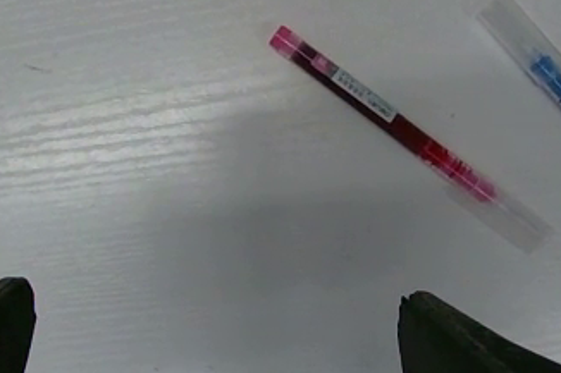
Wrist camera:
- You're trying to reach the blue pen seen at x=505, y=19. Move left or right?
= right
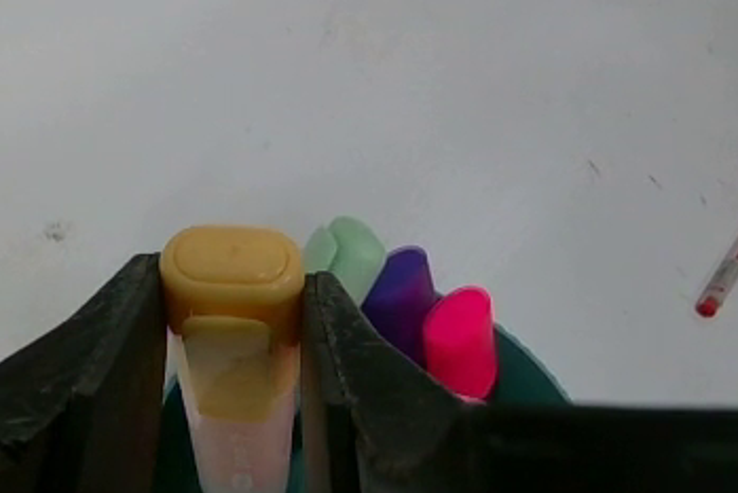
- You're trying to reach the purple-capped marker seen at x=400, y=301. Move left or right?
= right
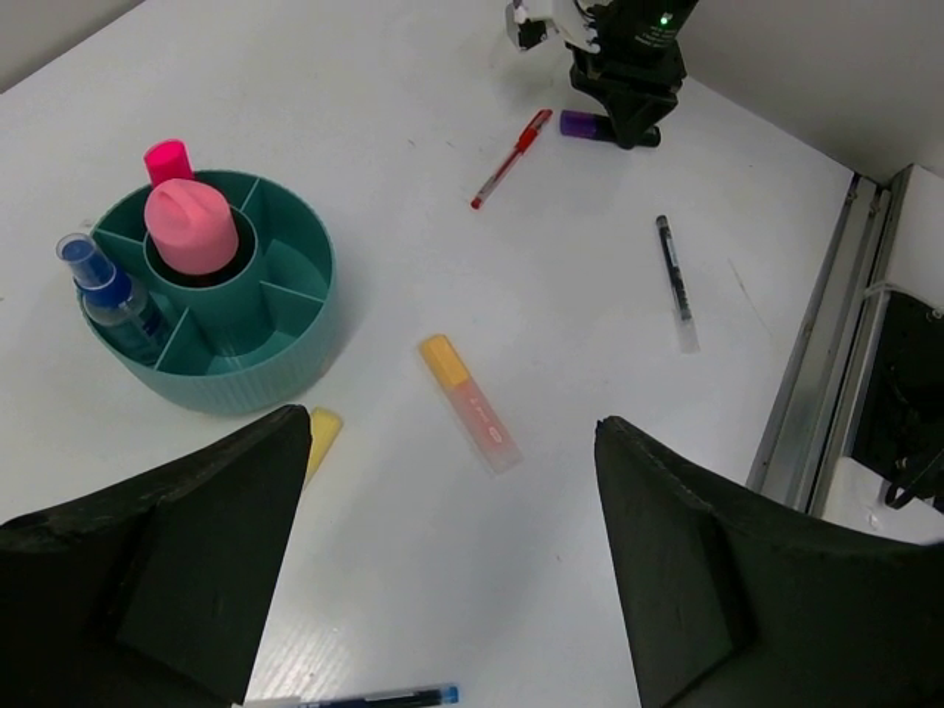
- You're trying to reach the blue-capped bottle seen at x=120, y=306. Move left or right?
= left
